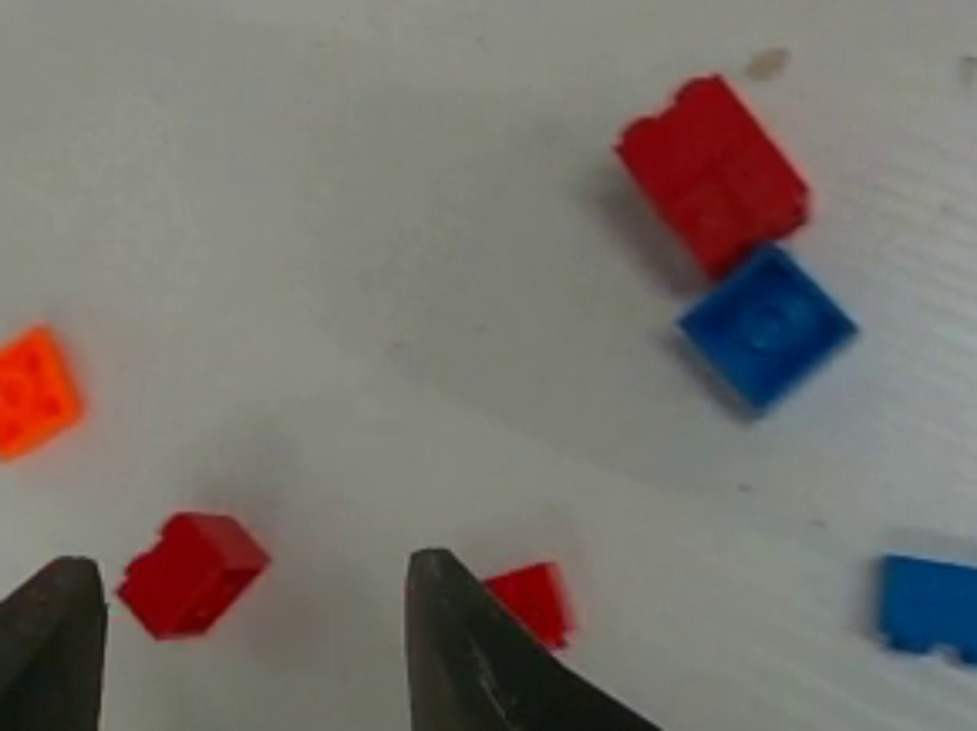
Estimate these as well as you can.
What distance is the small orange brick at 28,399 from the camera at, in inches?
8
camera to the small blue brick at 769,325 distance pls
[inches]
7
Wider than 2 inches? I mean the small blue brick at 769,325. Yes or no?
no
